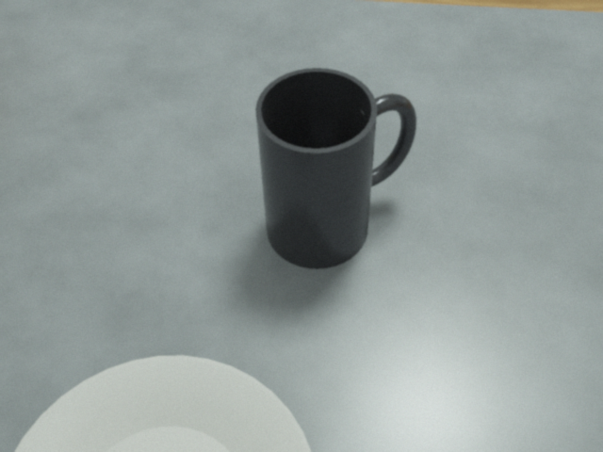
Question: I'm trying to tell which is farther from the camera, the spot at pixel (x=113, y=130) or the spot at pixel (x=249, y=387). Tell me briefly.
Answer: That would be the spot at pixel (x=113, y=130).

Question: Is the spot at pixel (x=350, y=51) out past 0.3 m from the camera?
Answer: yep

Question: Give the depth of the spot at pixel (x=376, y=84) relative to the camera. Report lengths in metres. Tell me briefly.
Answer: It's about 0.589 m away.

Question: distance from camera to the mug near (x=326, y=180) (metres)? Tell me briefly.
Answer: It's roughly 0.421 m from the lens.

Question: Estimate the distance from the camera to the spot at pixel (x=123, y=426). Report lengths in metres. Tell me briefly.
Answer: The camera is 0.419 m from the spot at pixel (x=123, y=426).

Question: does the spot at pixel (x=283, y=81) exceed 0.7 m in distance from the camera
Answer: nope

